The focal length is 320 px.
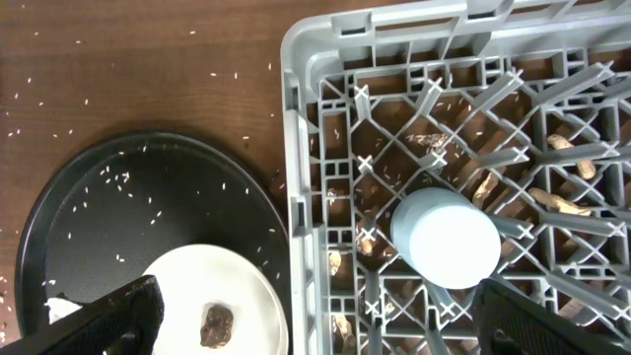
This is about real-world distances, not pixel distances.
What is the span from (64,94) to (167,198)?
0.675 ft

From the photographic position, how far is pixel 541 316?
0.227 feet

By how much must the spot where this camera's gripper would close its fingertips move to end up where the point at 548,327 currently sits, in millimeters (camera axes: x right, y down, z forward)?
(49, -4, -30)

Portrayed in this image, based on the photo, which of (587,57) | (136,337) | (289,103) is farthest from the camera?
(587,57)

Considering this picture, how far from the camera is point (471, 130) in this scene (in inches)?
12.03

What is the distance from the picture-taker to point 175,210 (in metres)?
0.366

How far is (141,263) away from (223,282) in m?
0.107

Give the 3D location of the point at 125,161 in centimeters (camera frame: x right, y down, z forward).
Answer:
(-22.4, -1.9, 38.2)

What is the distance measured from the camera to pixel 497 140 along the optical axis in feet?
0.971

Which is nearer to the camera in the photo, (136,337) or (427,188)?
(136,337)

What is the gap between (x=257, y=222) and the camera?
1.131 feet

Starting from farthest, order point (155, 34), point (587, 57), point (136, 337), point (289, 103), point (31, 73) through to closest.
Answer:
point (31, 73) > point (155, 34) > point (587, 57) > point (289, 103) > point (136, 337)

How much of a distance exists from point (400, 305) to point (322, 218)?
0.357 ft

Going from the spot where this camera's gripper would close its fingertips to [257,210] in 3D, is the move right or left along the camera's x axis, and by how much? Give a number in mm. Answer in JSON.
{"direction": "left", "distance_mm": 59}

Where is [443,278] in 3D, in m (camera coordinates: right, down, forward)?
(0.085, 0.066, 0.208)

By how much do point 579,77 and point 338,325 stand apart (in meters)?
0.292

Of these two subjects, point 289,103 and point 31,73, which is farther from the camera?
point 31,73

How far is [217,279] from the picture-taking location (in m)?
0.350

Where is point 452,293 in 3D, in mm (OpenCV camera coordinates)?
(128, 107, 293)

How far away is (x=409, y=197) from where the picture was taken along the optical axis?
0.915 ft

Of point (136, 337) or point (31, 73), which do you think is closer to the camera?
point (136, 337)

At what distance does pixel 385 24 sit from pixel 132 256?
366 mm

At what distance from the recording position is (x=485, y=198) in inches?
11.82

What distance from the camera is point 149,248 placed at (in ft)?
1.219

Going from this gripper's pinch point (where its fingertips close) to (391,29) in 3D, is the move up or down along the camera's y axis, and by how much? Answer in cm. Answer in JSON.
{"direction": "up", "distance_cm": 15.3}

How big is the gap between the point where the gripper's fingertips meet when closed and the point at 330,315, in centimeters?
24.3

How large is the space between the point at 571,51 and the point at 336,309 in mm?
322
